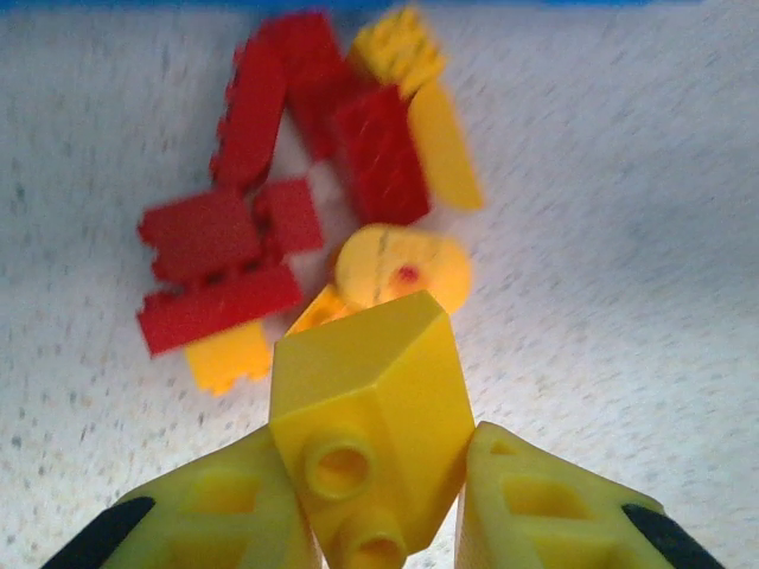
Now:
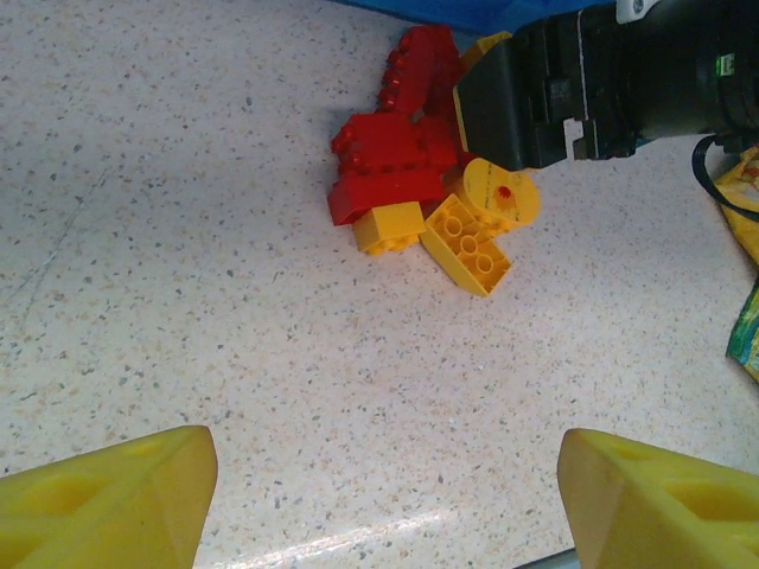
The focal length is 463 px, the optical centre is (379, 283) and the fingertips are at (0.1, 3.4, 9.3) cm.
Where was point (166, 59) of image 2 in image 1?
out of view
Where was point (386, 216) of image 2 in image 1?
[209, 353]
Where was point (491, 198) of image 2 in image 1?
[385, 289]
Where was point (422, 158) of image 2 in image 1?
[269, 248]
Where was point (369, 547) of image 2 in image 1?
out of view
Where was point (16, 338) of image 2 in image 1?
out of view
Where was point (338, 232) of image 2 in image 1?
[170, 359]
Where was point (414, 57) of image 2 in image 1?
[249, 87]
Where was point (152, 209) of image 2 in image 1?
out of view
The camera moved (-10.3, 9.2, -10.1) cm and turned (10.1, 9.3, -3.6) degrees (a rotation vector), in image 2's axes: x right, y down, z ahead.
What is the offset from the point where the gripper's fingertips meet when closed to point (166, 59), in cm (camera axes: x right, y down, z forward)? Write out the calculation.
Match in image 1: out of view, so can't triangulate
Estimated depth ~ 25.7 cm
Right of the camera ~ -12.0 cm
Down from the camera ~ -12.6 cm
From the fingertips = (right, down, depth) - fingertips = (-12.0, -12.6, 25.7) - (0.1, 3.4, 9.3) = (-12.1, -16.0, 16.4) cm
Between the fingers? no
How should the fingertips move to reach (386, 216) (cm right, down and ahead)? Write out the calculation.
Match in image 1: (209, 353)
Lens distortion: small
Without the rotation = (209, 353) rotated by (-10.1, -9.3, 3.6) degrees = (100, 434)
Parallax in x = 100 - 386 = -286 px
Pixels from centre = 100 - 379 = -279 px
Depth = (focal length * move right - pixels from centre * move ahead) / parallax = (463 * (-10.3) - (-279) * (-10.1)) / (-286) = (-4768.9 - 2817.9) / (-286) = -7586.8 / (-286) = 26.5 cm
Right of the camera = (x - centre x) * depth / focal length = (386 - 379) * 26.5 / 463 = 0.4 cm
Down from the camera = (y - centre y) * depth / focal length = (216 - 283) * 26.5 / 463 = -3.8 cm
From the fingertips = (right, down, depth) - fingertips = (0.4, -3.8, 26.5) - (0.1, 3.4, 9.3) = (0.3, -7.2, 17.2) cm
Between the fingers? no
